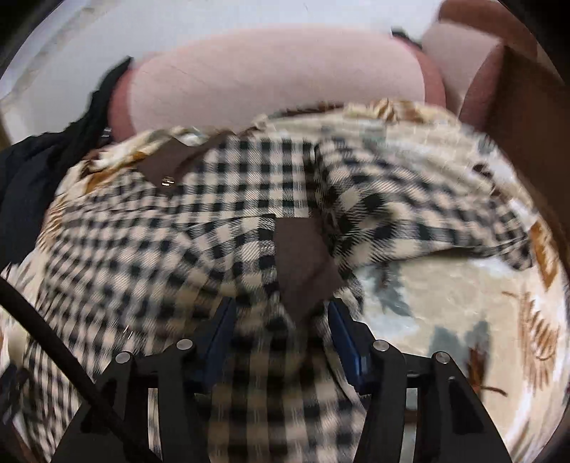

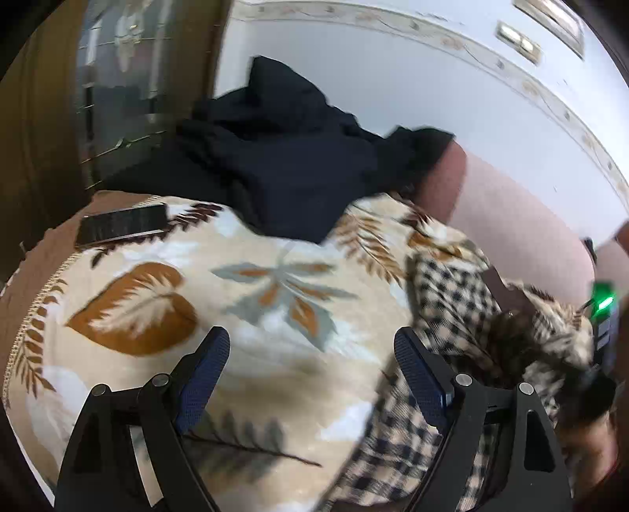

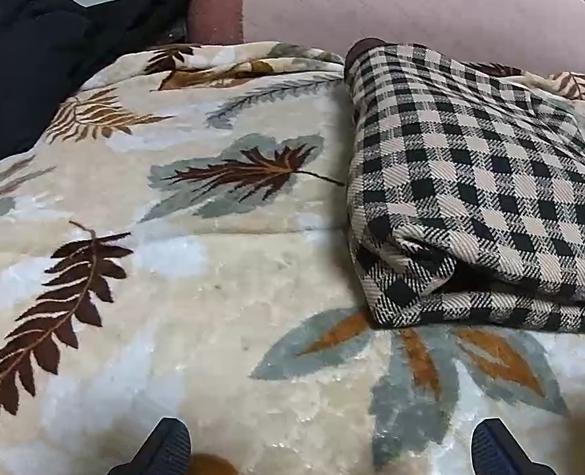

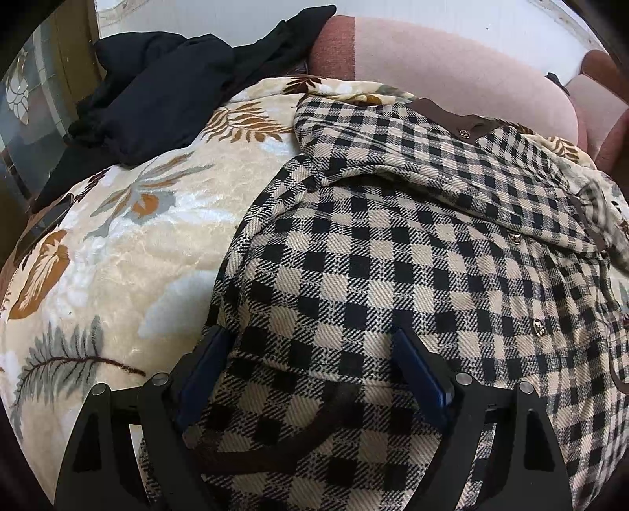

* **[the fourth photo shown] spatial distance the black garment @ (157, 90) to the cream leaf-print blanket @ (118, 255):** 267 mm.
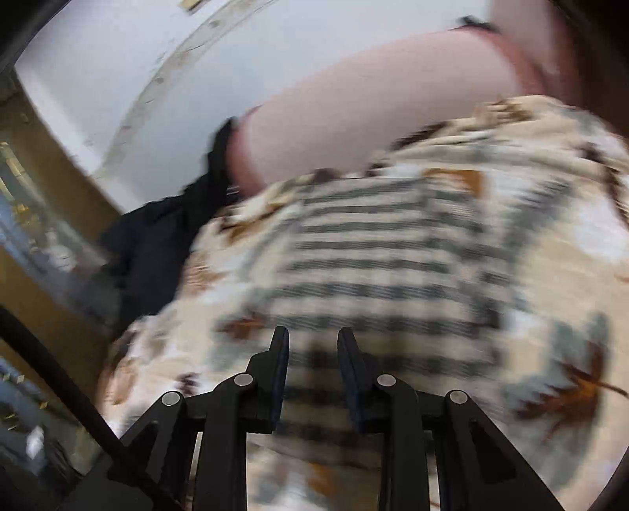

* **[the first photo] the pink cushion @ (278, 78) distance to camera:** 315 mm.
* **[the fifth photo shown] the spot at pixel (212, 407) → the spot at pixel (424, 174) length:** 386 mm.
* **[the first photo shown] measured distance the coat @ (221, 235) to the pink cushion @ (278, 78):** 325 mm.
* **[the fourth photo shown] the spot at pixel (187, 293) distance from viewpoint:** 135 mm.
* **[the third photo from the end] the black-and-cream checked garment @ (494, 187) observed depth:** 212 mm.
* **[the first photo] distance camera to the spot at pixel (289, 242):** 178 mm.
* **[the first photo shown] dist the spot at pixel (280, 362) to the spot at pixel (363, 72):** 476 mm.
